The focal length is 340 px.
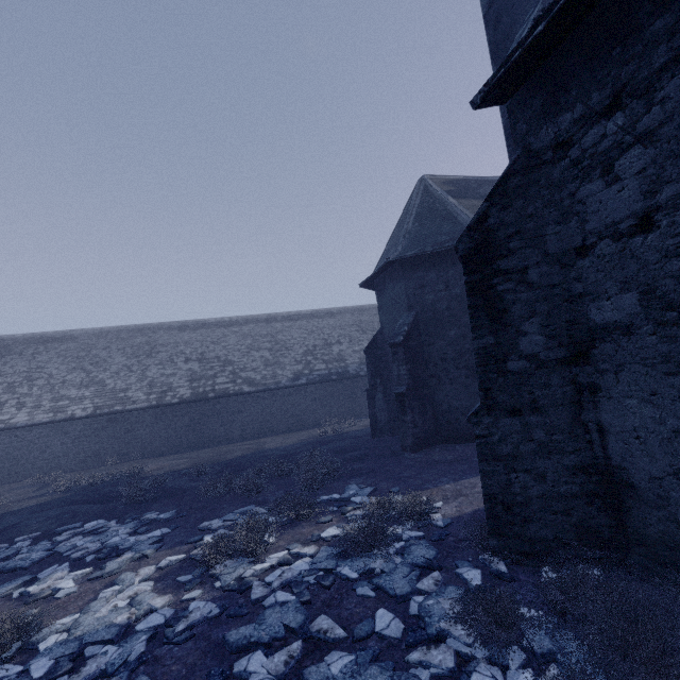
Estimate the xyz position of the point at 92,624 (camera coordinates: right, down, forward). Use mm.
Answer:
(-3624, 4170, 4988)

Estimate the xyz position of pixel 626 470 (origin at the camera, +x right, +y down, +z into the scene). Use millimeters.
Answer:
(3731, 1696, 4430)

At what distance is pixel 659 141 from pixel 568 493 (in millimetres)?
4519

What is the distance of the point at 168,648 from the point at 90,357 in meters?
23.6

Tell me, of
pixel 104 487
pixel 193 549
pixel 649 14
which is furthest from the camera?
pixel 104 487

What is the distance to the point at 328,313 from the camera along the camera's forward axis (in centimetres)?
3023

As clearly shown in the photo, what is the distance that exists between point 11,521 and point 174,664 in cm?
1113

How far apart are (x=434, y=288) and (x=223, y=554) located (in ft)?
35.1

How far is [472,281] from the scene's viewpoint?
5.45 meters

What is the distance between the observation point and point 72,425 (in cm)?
1891

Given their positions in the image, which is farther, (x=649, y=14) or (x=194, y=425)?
(x=194, y=425)

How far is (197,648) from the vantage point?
4.32m

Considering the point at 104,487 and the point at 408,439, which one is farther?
the point at 104,487

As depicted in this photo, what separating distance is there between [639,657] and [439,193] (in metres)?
14.9

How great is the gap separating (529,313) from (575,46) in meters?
3.56

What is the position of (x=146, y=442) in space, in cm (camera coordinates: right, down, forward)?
(-1126, 596, 1975)

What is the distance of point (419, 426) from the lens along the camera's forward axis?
1248 cm

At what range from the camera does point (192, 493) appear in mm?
11109

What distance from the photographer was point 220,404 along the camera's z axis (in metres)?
21.1

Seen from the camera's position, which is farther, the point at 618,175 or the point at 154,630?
the point at 154,630

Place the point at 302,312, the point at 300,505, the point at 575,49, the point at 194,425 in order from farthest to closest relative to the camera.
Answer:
the point at 302,312
the point at 194,425
the point at 300,505
the point at 575,49

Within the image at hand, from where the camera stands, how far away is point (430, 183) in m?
15.4

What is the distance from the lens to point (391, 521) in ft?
22.3
